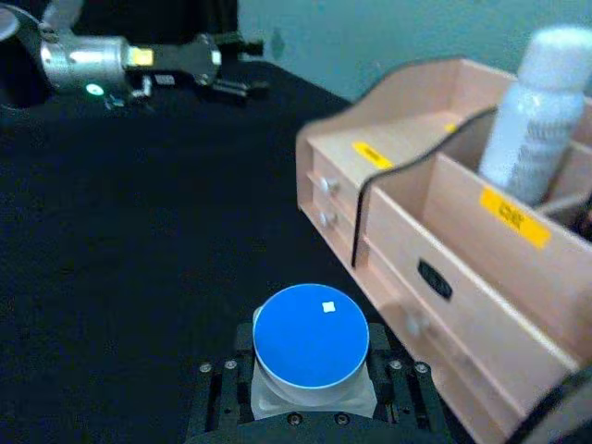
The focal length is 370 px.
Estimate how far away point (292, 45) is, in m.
0.78
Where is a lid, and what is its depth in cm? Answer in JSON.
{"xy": [311, 337], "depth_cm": 14.3}
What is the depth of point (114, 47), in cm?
37.1
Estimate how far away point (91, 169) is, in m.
0.47
